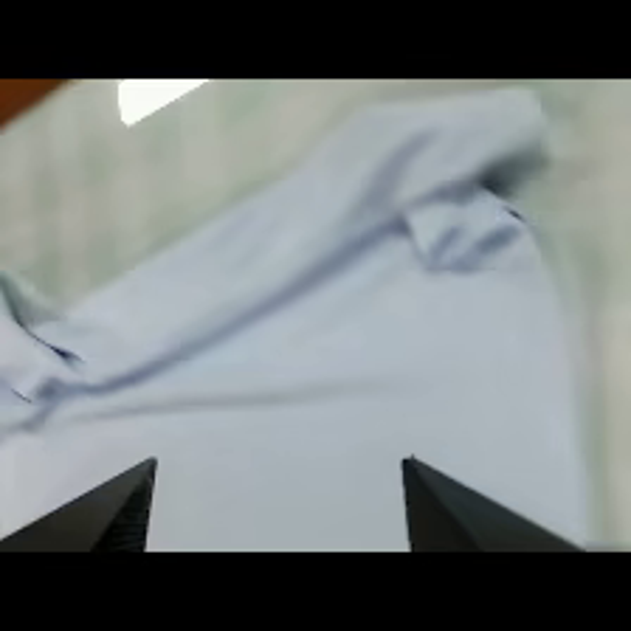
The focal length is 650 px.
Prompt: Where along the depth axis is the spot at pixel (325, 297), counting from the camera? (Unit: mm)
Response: The spot at pixel (325, 297) sits about 372 millimeters away.

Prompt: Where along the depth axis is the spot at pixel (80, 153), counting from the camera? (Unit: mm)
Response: The spot at pixel (80, 153) sits about 508 millimeters away.

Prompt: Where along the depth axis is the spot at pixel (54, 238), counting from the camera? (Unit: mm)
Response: The spot at pixel (54, 238) sits about 542 millimeters away.

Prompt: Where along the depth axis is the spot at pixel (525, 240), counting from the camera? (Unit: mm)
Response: The spot at pixel (525, 240) sits about 295 millimeters away.

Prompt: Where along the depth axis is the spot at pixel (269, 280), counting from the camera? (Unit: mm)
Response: The spot at pixel (269, 280) sits about 389 millimeters away.

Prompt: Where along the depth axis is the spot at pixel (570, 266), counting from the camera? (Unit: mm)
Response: The spot at pixel (570, 266) sits about 285 millimeters away.

